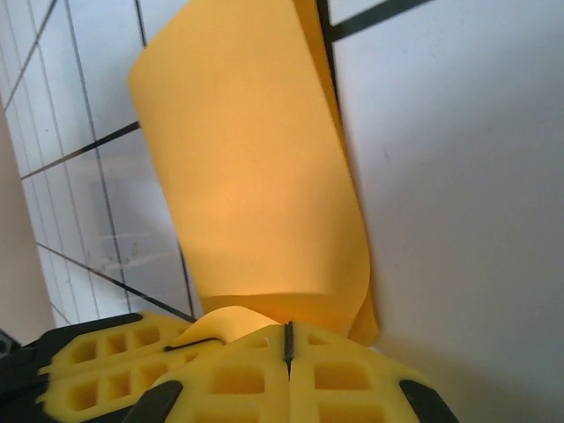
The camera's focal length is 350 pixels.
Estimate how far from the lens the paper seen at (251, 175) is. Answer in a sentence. It's about 113 millimeters away.
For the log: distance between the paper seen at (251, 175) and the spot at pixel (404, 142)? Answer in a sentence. I get 52 millimeters.
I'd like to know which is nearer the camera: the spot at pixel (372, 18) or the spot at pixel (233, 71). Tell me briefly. The spot at pixel (372, 18).
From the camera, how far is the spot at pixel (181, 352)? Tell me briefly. Close to 136 millimeters.
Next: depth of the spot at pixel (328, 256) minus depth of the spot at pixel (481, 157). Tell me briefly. Just about 30 millimeters.
